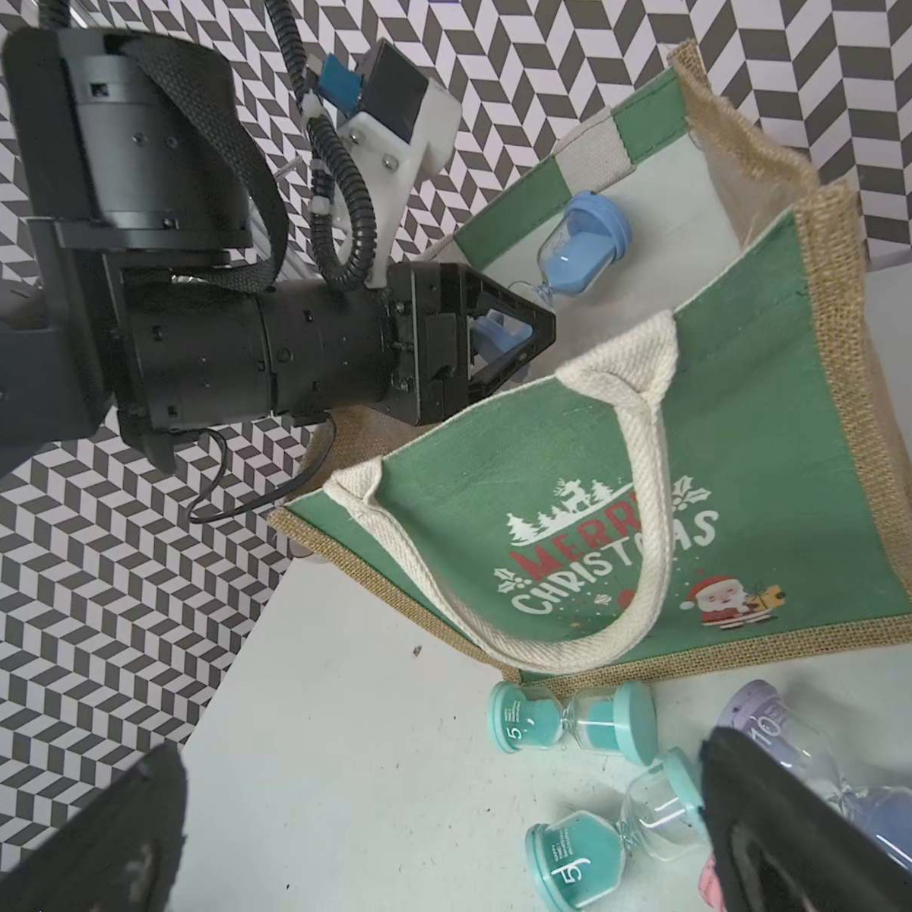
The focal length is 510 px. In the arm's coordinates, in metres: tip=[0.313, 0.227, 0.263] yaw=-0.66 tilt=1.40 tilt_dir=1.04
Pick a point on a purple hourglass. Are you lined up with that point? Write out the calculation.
Purple hourglass: at (900, 821)
Spot straight below the gripper: below the image
Gap right in the image ~ 0.079 m
Gap up in the image ~ 0.040 m
Image right, in the arm's axes = (cos(yaw), sin(yaw)) = (cos(-0.66), sin(-0.66)) = (0.790, -0.613)
Image up, in the arm's axes = (-sin(yaw), cos(yaw)) = (0.613, 0.790)
Move = gap right * image right + gap up * image up = 0.079 * (0.790, -0.613) + 0.040 * (0.613, 0.790) = (0.087, -0.017) m
Target = tip + move = (0.313, 0.227) + (0.087, -0.017) = (0.400, 0.210) m
Length of the move = sqrt(0.087**2 + (-0.017)**2) = 0.089 m
Lined up (within 0.02 m)? 0.089 >= 0.02, so no
